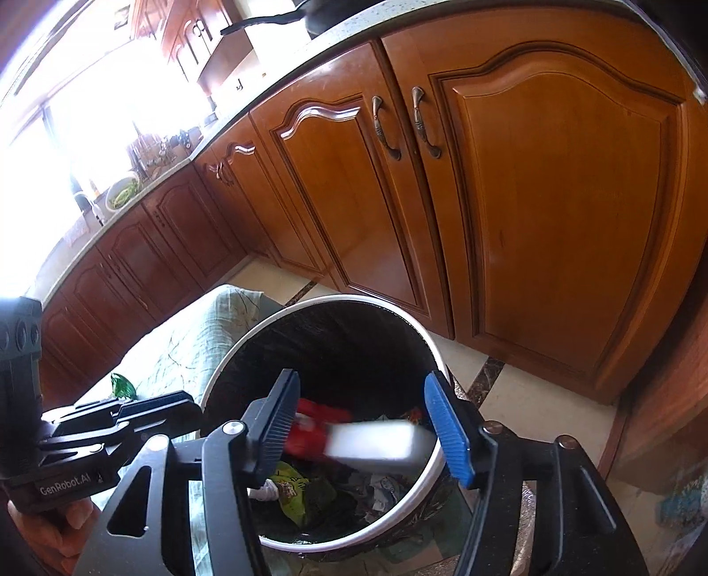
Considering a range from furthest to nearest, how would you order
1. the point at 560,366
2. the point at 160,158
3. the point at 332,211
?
the point at 160,158 > the point at 332,211 > the point at 560,366

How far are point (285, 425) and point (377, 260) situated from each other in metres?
0.608

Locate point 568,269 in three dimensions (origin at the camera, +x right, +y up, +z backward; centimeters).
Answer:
(31.5, 5.2, -32.0)

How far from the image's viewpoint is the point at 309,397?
11.04 inches

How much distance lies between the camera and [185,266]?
132.8 cm

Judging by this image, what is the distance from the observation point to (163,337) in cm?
37.9

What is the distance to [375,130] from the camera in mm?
385

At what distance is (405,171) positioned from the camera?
41.1cm

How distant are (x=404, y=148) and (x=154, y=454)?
1.483 feet

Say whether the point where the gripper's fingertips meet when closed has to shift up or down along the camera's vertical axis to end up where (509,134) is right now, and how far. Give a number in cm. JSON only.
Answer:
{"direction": "up", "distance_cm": 24.9}

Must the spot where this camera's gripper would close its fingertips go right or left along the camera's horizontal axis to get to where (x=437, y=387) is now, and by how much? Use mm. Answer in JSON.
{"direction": "right", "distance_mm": 31}

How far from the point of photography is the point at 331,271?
0.907 meters

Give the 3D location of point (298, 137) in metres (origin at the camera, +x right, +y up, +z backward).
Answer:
(-0.137, 0.372, -0.515)

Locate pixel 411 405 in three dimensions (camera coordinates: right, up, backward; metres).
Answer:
(0.054, -0.105, -0.268)

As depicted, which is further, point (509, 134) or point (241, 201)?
point (241, 201)

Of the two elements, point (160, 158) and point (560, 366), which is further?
point (160, 158)

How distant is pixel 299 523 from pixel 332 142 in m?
0.576

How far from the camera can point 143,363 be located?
35.1cm

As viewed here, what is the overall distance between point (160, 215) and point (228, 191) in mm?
486

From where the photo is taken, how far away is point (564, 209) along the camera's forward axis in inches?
10.57

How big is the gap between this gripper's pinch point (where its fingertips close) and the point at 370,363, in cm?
13.6

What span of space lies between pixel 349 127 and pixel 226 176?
0.797m

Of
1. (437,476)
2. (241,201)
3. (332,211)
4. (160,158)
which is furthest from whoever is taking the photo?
(160,158)

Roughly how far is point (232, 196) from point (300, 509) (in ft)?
4.093

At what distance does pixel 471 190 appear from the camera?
0.365m

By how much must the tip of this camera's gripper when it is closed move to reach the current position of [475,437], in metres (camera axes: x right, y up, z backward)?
(0.036, -0.006, 0.055)

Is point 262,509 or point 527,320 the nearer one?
point 262,509
